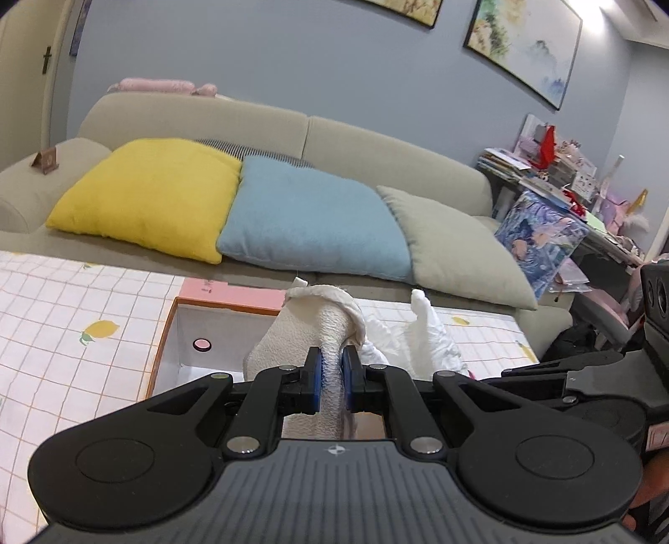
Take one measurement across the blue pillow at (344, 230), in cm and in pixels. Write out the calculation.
Actual size ≈ 38.9 cm
Edges: (232, 204), (407, 245)
Apparent size = √((407 − 232)² + (245 − 204)²) = 180 px
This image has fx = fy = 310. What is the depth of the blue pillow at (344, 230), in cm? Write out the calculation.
Distance = focal length × actual size / apparent size = 310 × 38.9 / 180 = 67.0 cm
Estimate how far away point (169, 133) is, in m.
0.969
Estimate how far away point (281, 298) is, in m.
0.538
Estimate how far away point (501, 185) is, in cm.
144.0
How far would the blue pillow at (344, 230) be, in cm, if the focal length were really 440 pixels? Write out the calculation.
Distance = focal length × actual size / apparent size = 440 × 38.9 / 180 = 95.1 cm
